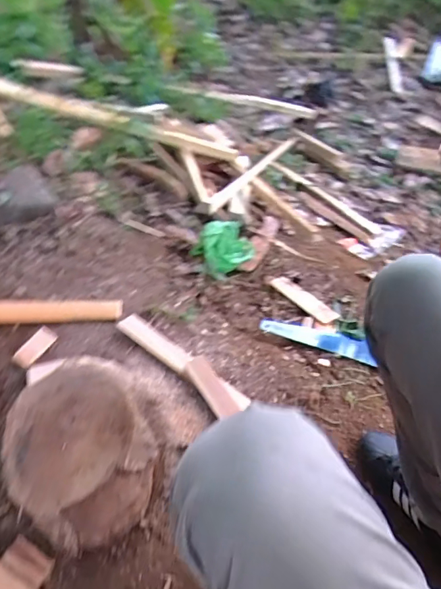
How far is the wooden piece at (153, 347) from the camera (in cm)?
89.4
